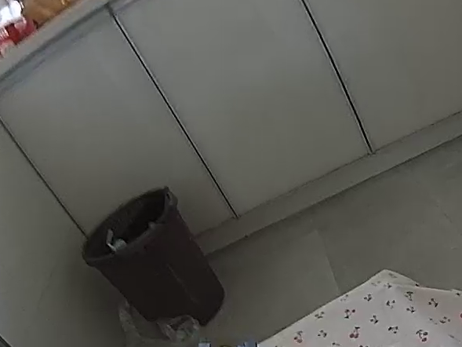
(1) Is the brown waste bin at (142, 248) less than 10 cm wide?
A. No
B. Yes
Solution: A
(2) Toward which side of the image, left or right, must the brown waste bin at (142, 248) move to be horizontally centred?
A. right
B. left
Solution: A
